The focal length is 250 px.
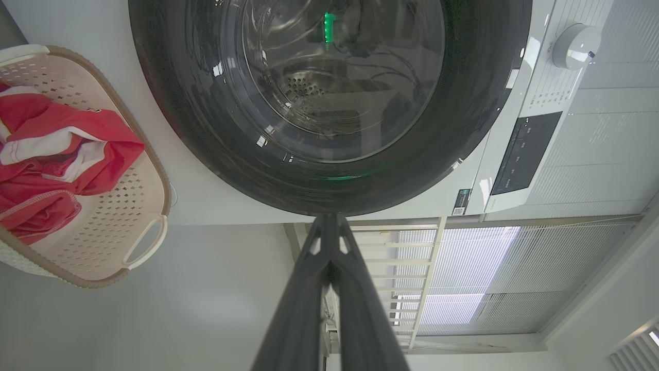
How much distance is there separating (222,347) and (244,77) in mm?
905

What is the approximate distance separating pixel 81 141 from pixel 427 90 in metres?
0.460

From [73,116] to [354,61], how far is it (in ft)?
1.210

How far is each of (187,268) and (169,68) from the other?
0.575m

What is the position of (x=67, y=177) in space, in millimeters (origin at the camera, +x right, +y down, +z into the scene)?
(-323, -2, 299)

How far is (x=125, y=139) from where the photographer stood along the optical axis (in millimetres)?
326

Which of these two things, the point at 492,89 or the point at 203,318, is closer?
the point at 492,89

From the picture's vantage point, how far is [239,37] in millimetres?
355

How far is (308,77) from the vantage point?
39.4 centimetres

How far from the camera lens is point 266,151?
15.94 inches

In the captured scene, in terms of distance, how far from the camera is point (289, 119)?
423 mm

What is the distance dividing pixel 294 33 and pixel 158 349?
729 mm

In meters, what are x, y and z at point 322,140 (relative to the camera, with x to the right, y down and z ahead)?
(-0.011, -0.065, 0.432)

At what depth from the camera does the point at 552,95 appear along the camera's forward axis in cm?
35.5

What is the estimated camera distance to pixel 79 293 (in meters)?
0.400

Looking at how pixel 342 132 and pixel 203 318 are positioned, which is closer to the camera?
pixel 342 132

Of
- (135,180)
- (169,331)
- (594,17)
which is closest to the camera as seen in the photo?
(594,17)

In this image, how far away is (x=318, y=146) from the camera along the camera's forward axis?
0.435 meters

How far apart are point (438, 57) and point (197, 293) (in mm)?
842

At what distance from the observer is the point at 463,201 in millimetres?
471

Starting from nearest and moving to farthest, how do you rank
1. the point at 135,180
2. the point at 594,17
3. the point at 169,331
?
1. the point at 594,17
2. the point at 135,180
3. the point at 169,331

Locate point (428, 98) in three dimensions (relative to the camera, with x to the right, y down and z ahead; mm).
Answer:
(144, -116, 362)

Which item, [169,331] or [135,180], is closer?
[135,180]
